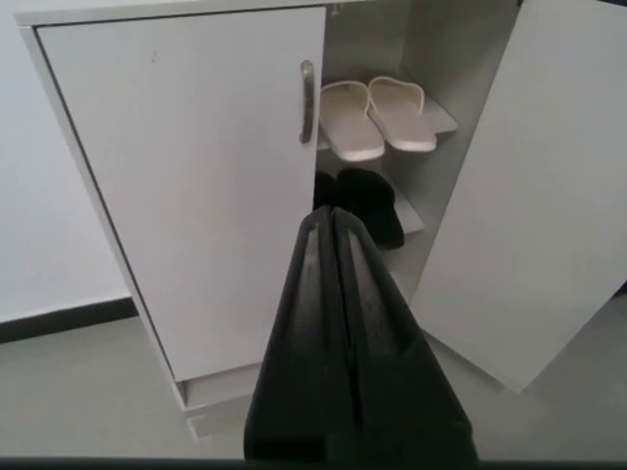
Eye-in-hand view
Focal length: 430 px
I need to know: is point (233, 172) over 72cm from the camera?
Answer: no
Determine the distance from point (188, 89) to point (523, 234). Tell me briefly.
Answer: My estimate is 46.7cm.
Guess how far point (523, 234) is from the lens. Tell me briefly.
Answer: Looks like 59.2cm.
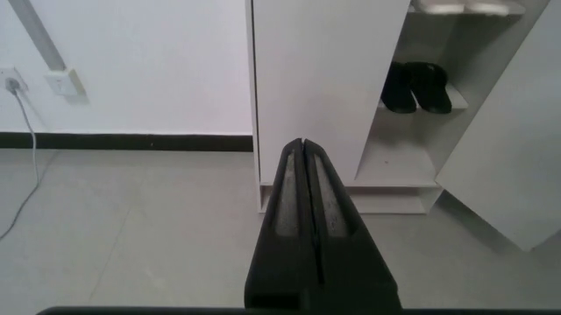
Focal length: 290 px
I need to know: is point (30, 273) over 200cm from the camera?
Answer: no
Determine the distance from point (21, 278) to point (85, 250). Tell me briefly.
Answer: My estimate is 14.5cm.
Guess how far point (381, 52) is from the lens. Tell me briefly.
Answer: Looks like 48.3cm.
